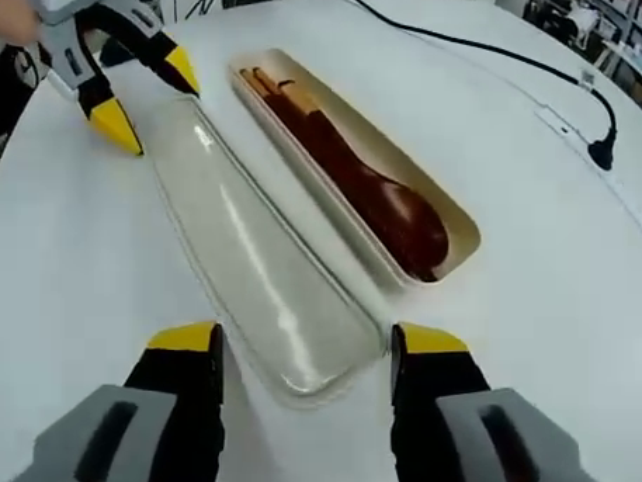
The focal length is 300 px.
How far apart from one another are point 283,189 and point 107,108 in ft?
0.45

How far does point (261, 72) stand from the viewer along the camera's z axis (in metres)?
0.23

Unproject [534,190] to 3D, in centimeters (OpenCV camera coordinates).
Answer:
(16.3, -3.1, 18.2)

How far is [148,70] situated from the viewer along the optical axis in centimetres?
25.8

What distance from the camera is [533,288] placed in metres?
0.14

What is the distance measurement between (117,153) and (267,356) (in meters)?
0.19

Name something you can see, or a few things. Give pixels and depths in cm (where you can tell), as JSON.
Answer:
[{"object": "dark wooden spoon", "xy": [399, 218], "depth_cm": 14.5}, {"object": "lid", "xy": [245, 246], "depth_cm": 15.1}, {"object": "plug", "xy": [603, 152]}]

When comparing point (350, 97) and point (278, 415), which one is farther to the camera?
point (350, 97)

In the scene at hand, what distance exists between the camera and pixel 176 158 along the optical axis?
0.18 meters

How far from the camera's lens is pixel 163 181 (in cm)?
17.2

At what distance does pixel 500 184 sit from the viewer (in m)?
0.18

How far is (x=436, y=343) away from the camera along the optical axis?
0.09 metres

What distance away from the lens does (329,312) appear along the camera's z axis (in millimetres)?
136

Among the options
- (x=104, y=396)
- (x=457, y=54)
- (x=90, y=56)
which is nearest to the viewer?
(x=104, y=396)

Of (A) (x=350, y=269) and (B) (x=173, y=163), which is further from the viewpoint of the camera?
(B) (x=173, y=163)

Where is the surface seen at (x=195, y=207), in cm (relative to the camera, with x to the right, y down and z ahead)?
(-7.3, -1.8, 16.2)

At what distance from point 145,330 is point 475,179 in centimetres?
22.0

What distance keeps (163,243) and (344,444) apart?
13.8 centimetres
